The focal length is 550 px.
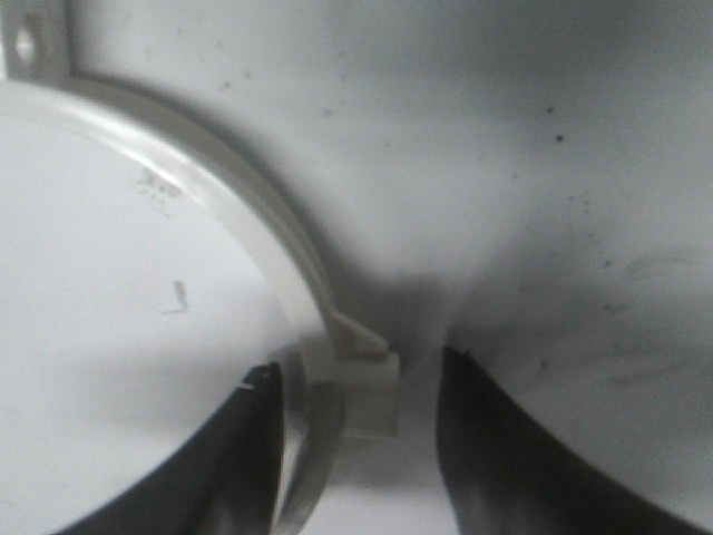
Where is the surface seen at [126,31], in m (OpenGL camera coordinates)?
(-0.043, 0.042, -0.105)

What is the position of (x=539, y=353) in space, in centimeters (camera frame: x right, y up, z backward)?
(4.3, -2.3, -12.6)

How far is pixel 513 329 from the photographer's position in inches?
4.90

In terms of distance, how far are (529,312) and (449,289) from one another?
19 millimetres

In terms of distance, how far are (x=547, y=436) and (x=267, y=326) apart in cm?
6.5

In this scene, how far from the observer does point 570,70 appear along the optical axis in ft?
0.353

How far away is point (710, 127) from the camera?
0.364ft

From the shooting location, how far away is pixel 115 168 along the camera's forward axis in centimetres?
11.4

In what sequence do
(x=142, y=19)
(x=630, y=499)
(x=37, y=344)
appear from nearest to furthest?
(x=630, y=499), (x=142, y=19), (x=37, y=344)

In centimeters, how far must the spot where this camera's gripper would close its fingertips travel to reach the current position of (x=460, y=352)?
2.5

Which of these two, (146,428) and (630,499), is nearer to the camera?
(630,499)

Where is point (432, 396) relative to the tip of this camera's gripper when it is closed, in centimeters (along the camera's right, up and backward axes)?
(1.6, -0.1, -1.3)

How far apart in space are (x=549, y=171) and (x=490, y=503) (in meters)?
0.066

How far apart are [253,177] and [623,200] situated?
0.077 metres

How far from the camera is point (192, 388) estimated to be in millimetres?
129

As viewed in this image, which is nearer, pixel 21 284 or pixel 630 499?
pixel 630 499

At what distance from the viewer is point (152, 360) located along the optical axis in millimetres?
127

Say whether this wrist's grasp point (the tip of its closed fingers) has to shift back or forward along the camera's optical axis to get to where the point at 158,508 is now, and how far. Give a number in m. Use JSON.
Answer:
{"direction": "back", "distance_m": 0.050}

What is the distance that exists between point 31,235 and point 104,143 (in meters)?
0.029

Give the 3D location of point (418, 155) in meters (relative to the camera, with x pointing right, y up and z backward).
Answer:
(0.013, 0.020, -0.112)

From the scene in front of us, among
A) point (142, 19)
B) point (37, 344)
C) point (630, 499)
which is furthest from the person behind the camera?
point (37, 344)

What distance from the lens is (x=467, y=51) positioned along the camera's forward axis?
10.7 cm

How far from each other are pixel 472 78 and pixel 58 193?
8.8 centimetres

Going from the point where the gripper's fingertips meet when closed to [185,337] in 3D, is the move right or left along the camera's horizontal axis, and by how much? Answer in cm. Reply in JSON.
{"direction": "left", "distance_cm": 4.1}

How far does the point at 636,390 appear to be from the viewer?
0.129 m

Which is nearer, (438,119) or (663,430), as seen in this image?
(438,119)

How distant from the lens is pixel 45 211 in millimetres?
117
